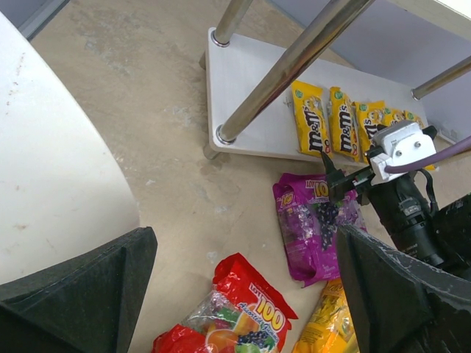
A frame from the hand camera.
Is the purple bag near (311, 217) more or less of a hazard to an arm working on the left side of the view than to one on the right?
less
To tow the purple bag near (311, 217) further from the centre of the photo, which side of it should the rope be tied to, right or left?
right
